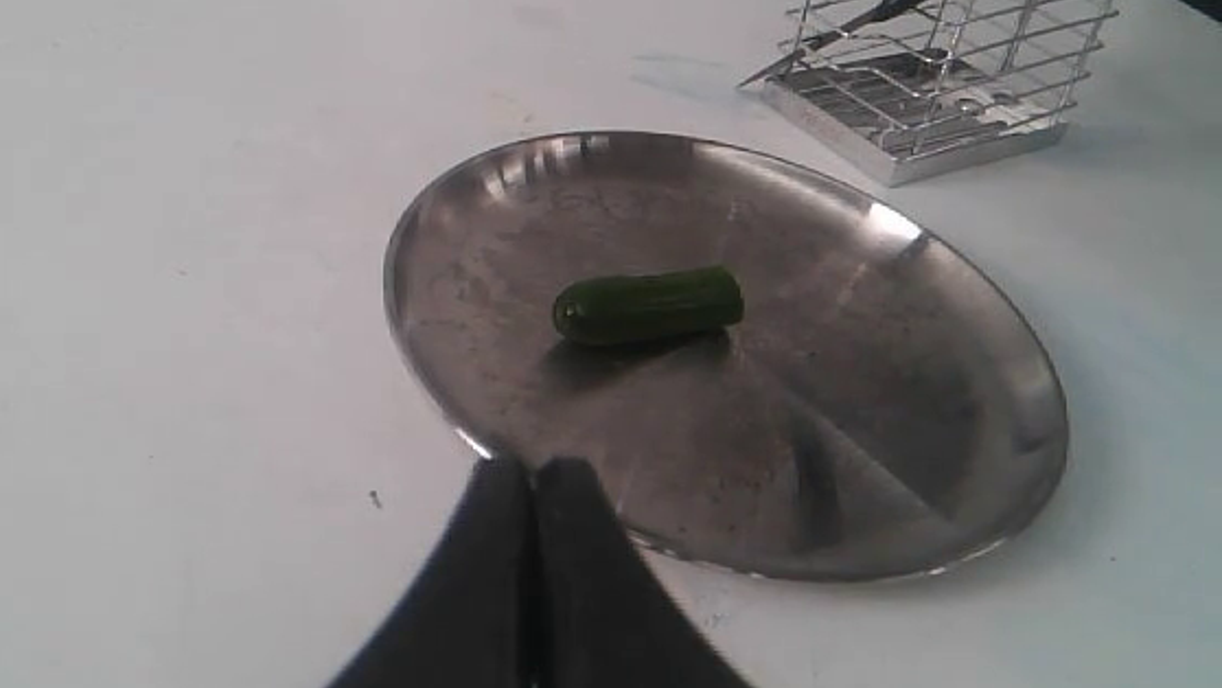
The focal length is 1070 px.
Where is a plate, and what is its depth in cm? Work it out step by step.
Location: (868, 430)
Endpoints: (389, 245), (1060, 469)
Apparent size = √((1060 − 389)² + (469 − 245)²) = 707 px
Real size ≈ 25.3 cm
Depth = focal length × real size / apparent size = 1070 × 25.3 / 707 = 38.3 cm
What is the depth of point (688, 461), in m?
0.362
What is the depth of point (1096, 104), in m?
0.692
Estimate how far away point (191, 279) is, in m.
0.400
